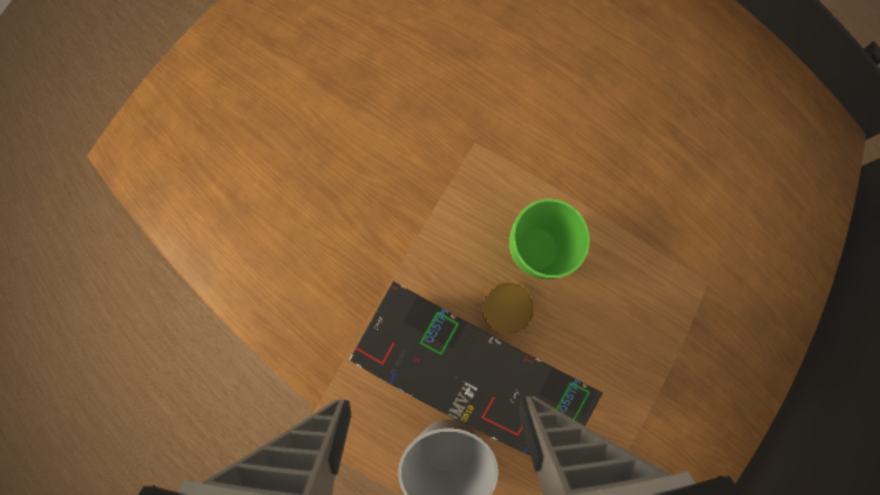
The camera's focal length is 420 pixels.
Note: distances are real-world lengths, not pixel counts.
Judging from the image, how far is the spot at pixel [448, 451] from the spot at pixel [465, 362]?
244 millimeters
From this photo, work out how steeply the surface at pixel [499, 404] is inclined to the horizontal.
0 degrees
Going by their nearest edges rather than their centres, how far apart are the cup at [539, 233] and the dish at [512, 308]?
16 millimeters
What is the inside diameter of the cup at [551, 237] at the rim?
73 millimeters
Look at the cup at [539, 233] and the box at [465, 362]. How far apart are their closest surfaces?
72 millimeters
